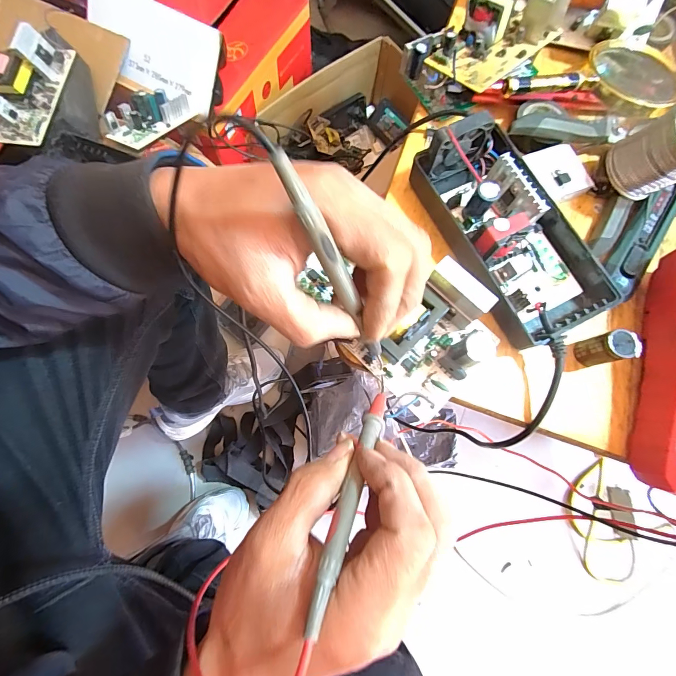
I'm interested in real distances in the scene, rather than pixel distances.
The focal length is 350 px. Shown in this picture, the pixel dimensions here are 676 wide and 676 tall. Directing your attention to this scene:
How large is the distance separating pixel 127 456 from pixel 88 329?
56.1 centimetres

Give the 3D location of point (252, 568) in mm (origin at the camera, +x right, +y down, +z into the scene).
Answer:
(-39, 107, 163)

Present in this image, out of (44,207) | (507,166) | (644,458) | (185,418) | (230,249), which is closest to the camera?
(230,249)

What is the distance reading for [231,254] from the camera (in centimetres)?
16.3

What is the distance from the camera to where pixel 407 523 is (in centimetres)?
15.0

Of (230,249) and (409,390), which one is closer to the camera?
(230,249)

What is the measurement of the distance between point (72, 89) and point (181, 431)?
24.19 inches

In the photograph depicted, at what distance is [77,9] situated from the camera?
2.074 feet

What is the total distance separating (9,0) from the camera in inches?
24.78

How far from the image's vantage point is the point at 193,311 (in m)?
0.427

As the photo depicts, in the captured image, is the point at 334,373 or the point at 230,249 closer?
the point at 230,249

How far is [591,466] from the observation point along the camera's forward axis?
0.757m

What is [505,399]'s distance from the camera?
0.276 metres

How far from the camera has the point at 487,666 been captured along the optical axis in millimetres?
680

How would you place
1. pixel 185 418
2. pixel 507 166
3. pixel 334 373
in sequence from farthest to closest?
1. pixel 185 418
2. pixel 334 373
3. pixel 507 166

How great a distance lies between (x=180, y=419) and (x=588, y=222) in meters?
0.671

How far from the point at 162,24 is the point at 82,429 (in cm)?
67.4

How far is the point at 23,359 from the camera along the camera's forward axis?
11.79 inches

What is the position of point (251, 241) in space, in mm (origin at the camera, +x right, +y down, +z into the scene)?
(-39, -44, 161)

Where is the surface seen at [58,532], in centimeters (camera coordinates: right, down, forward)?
(-23.9, 16.6, 30.3)

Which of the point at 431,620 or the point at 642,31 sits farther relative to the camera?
the point at 431,620

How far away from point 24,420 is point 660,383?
507 mm

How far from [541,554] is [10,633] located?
85.1 cm
